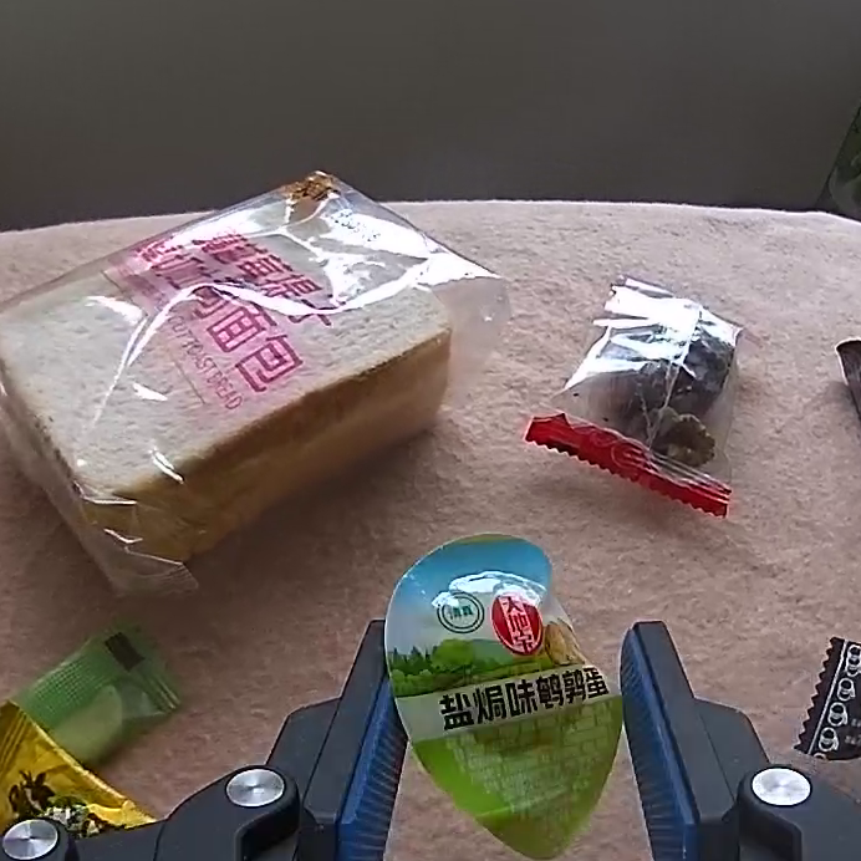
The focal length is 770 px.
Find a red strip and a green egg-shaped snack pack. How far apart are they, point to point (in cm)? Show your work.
Red strip: at (591, 442), depth ≈ 19.9 cm
Green egg-shaped snack pack: at (508, 717), depth ≈ 10.7 cm
Offset across the image ≈ 4.5 cm
Depth offset = 19.9 - 10.7 = 9.2 cm
Distance = √(offset across the image² + depth offset²) = √(4.5² + 9.2²) = 10.2 cm
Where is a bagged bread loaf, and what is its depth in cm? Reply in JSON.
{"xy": [176, 386], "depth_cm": 14.6}
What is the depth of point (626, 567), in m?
0.186
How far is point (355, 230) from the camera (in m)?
0.188
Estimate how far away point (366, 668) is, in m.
0.105
